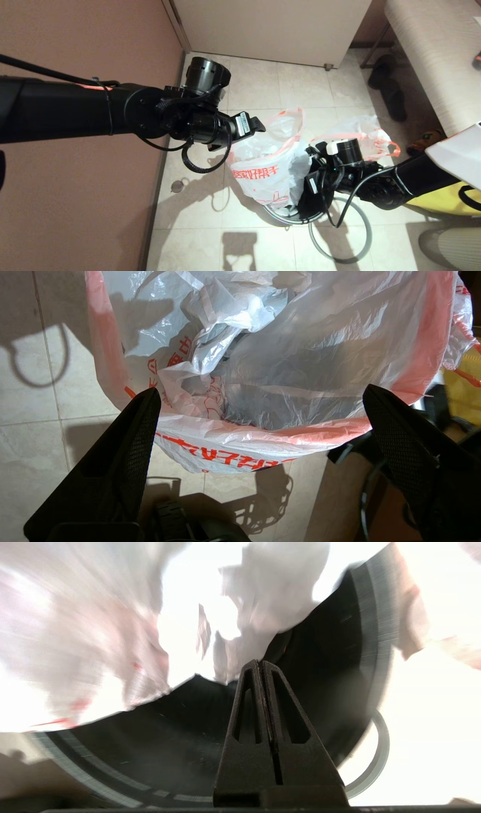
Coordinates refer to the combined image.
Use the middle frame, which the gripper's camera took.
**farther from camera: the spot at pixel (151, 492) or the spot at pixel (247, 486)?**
the spot at pixel (247, 486)

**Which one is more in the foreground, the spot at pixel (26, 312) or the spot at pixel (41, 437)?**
the spot at pixel (26, 312)

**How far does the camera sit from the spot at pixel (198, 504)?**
0.751 m

